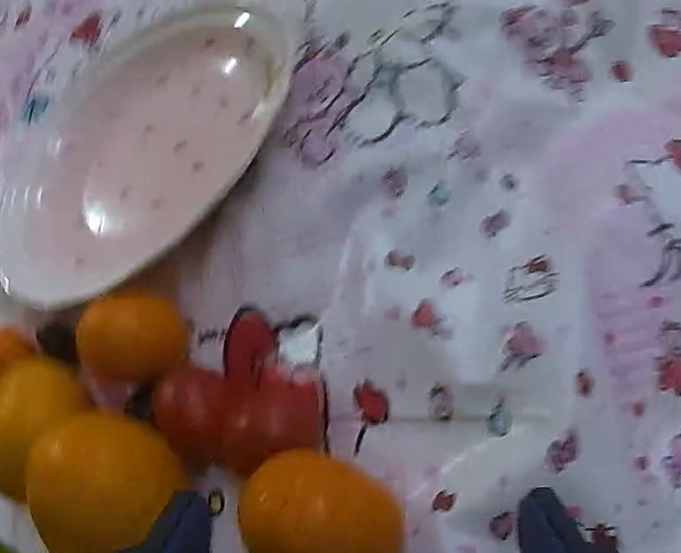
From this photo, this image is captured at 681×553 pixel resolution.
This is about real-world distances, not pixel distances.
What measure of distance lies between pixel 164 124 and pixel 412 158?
0.163 m

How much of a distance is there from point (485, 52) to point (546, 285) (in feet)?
0.379

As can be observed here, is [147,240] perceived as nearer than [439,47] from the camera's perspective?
No

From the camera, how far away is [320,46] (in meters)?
0.251

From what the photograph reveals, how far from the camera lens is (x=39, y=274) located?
23.8 cm

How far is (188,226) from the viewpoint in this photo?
197 millimetres

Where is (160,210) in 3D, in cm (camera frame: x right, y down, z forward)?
(-8.8, -3.5, 24.9)

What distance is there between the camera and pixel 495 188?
179 millimetres

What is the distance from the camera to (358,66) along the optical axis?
0.759 feet

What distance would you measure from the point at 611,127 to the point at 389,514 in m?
0.158

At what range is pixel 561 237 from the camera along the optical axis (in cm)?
15.5

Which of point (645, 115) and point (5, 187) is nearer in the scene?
point (645, 115)

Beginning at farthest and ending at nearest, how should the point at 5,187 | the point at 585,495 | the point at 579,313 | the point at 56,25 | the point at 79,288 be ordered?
1. the point at 56,25
2. the point at 5,187
3. the point at 79,288
4. the point at 579,313
5. the point at 585,495

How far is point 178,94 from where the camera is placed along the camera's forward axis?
290 mm

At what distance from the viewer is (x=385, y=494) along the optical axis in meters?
0.125

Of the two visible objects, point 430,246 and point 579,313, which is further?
point 430,246

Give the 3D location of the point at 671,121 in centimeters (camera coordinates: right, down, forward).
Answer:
(12.2, -6.4, 16.6)

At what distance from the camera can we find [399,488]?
140mm

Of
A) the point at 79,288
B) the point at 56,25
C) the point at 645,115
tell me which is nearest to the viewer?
the point at 645,115

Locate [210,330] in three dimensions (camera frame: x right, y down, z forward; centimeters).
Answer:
(-5.1, 2.0, 20.3)

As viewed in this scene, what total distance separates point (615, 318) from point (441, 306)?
5.3 cm

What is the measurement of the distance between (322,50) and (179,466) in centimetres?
20.1

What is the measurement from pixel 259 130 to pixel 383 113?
0.050m
